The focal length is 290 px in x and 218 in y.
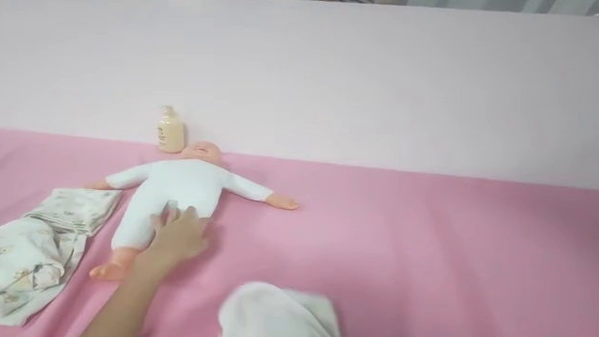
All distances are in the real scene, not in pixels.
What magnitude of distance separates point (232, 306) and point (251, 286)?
5.2cm

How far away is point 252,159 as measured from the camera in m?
0.918

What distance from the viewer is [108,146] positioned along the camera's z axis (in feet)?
2.788

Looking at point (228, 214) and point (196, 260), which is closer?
point (196, 260)

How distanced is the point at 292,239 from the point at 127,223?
29.1 cm

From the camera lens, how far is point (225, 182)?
618mm

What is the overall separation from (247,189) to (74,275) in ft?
1.264

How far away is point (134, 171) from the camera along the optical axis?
605mm

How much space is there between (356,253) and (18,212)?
2.097ft

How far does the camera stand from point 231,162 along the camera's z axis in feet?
2.956

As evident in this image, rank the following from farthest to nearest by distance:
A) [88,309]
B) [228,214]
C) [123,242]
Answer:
1. [228,214]
2. [123,242]
3. [88,309]

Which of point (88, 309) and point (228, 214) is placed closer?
point (88, 309)

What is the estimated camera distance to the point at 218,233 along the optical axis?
503mm

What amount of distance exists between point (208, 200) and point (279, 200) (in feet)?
0.559

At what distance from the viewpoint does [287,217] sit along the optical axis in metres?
0.598

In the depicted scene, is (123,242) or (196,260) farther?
(196,260)

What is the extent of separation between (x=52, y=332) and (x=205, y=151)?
20.37 inches

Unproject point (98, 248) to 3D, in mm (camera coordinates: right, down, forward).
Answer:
(-304, 158, 378)

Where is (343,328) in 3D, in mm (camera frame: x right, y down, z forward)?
(56, 260, 348)

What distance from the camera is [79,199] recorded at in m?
0.490

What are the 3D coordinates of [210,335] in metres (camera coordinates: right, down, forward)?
(-0.096, 0.245, 0.284)

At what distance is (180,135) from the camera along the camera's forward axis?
2.784ft

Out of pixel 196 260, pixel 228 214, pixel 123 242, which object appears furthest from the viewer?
pixel 228 214
